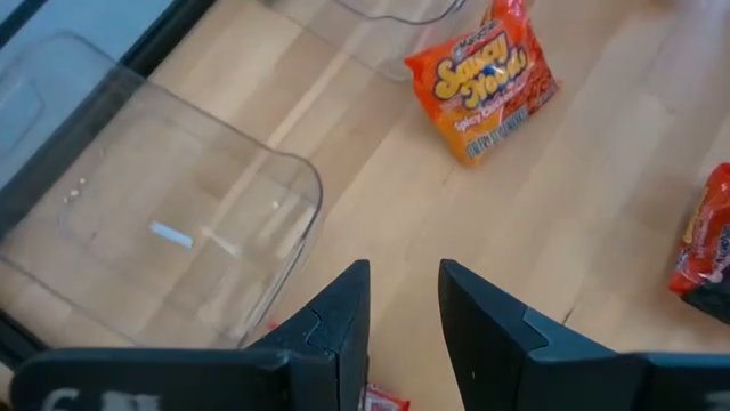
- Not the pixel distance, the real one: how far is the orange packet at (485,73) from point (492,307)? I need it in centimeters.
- approx. 29.5 centimetres
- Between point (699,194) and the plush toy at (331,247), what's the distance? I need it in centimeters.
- no plush toy in view
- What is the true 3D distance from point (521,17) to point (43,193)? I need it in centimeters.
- approx. 46.8 centimetres
